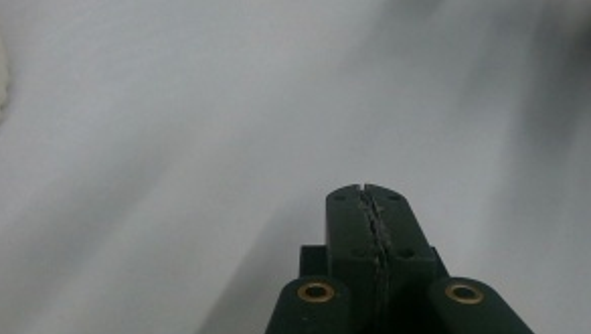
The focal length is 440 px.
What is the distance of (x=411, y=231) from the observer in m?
0.081

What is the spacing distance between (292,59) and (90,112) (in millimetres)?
77

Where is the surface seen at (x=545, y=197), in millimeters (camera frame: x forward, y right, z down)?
(153, 91, 11)

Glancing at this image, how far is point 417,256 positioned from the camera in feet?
0.243

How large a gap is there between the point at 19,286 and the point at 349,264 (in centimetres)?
9.5

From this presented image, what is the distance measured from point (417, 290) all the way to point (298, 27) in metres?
0.145

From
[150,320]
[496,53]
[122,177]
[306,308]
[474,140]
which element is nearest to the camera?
[306,308]

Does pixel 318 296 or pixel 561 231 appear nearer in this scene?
pixel 318 296

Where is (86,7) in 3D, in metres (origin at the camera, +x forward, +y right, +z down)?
(0.185, -0.084, -0.064)

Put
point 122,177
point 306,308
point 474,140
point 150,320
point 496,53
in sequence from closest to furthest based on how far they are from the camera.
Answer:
1. point 306,308
2. point 150,320
3. point 122,177
4. point 474,140
5. point 496,53

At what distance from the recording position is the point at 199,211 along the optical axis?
0.137 meters

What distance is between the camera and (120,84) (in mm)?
164

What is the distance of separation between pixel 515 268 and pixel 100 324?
124 mm

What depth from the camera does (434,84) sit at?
0.180 metres

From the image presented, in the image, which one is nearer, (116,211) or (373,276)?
(373,276)

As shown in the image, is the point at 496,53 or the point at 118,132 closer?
the point at 118,132

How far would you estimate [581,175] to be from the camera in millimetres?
160

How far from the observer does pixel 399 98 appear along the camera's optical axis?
17.4 cm

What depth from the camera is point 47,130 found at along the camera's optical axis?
14.9 cm

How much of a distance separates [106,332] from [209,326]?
1.02 inches

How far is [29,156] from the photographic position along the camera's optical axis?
5.60 inches

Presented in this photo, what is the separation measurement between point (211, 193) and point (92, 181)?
3.6cm

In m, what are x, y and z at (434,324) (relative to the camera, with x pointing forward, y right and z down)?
(0.063, 0.021, 0.023)
